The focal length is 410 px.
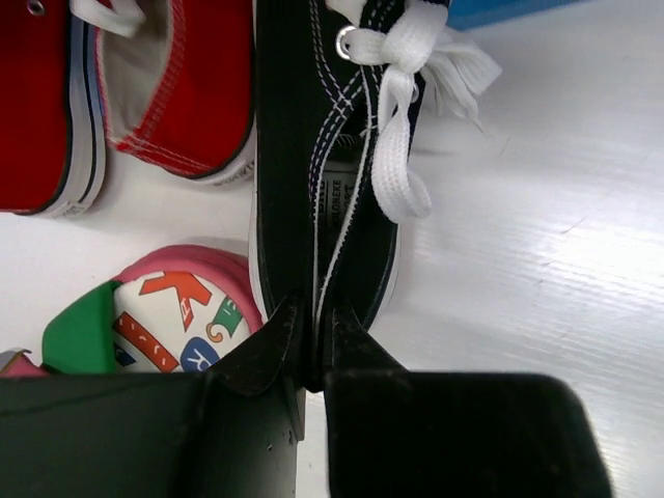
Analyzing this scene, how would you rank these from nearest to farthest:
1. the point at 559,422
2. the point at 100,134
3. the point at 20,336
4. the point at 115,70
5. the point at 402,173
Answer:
the point at 559,422
the point at 402,173
the point at 115,70
the point at 100,134
the point at 20,336

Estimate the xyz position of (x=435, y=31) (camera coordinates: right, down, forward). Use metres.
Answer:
(0.029, -0.065, 0.118)

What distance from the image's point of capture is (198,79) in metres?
0.166

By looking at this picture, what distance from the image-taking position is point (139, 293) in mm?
211

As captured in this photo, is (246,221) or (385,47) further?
(246,221)

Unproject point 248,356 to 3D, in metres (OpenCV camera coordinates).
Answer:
(-0.018, 0.021, 0.086)

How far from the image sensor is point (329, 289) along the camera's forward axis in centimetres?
13.3

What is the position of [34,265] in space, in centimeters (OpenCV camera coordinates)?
(-20.4, 0.7, 27.3)

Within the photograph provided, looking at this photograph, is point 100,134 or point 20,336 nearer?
point 100,134

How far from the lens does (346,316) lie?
113 mm

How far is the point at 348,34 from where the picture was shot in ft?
0.424

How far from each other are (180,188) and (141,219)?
1.29 inches

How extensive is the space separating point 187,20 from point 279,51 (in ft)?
0.157

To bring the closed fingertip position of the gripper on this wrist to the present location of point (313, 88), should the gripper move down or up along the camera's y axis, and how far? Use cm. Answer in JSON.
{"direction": "up", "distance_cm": 7.3}

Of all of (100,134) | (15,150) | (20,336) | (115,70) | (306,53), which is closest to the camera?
(306,53)

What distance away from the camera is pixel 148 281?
0.210 m

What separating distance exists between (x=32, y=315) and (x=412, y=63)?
0.292 meters

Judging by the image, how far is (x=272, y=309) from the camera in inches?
5.79

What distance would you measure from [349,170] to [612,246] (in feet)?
0.430

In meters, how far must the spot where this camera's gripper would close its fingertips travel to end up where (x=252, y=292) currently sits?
0.061

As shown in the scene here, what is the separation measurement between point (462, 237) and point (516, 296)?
3.8 cm

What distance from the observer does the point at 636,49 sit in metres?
0.184

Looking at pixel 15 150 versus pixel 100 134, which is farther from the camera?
pixel 100 134

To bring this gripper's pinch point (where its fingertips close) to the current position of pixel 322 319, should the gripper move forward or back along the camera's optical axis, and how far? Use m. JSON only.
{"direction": "back", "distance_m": 0.023}

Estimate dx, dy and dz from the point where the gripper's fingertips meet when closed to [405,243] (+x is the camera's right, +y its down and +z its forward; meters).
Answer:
(0.042, -0.022, 0.060)

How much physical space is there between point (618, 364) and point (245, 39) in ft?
0.738

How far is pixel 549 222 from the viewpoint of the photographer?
19.1cm
